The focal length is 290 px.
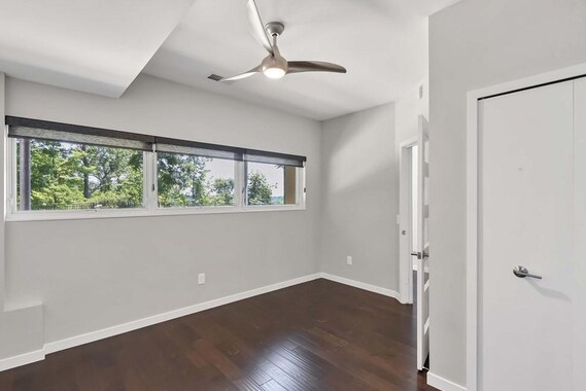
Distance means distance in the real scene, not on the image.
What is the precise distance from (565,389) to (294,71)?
2471 millimetres

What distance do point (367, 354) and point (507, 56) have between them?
2.38 m

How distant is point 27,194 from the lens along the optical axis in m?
2.34

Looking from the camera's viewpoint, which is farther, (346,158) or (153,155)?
(346,158)

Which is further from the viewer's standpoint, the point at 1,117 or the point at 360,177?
the point at 360,177

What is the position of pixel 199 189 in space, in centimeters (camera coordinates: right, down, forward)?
(-115, -7, 343)

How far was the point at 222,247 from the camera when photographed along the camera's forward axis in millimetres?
3528

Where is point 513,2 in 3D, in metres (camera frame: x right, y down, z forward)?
(1.28, -1.12, 1.73)

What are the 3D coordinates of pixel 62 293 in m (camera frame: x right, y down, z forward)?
(-2.03, 0.86, 2.41)

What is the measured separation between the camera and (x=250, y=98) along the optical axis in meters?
3.66

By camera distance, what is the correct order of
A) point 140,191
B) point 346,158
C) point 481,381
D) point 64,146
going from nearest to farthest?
1. point 481,381
2. point 64,146
3. point 140,191
4. point 346,158

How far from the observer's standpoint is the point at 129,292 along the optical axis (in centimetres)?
279

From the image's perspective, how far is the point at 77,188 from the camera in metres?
2.57

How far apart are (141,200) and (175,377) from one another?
1.73 m

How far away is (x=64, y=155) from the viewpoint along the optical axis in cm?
250

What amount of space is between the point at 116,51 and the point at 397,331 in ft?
11.0

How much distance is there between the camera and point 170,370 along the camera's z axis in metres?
2.16

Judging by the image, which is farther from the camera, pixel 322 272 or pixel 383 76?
pixel 322 272

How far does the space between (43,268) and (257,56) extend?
2.61 metres

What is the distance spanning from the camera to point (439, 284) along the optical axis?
207 cm

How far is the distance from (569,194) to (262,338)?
248 centimetres

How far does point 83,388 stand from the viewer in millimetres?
1918

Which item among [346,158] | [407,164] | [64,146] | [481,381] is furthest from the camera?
[346,158]
